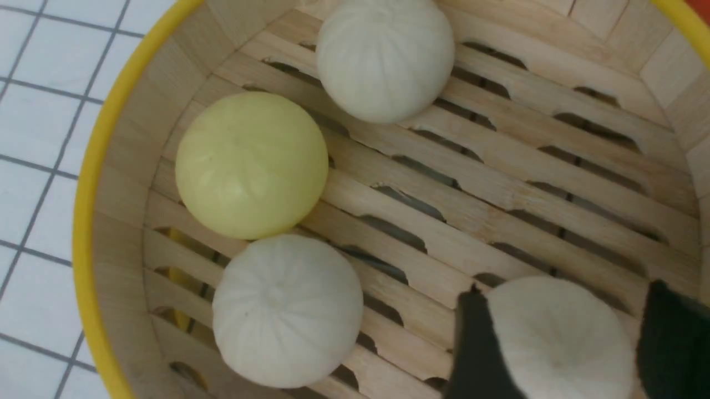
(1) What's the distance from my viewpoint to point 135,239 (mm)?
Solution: 200 mm.
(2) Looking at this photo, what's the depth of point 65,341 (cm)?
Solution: 24.9 cm.
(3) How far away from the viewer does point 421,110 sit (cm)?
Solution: 19.3 cm.
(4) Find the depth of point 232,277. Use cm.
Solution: 17.1 cm.
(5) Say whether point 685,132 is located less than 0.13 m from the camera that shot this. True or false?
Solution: False.
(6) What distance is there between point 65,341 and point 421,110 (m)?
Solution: 0.206 m.
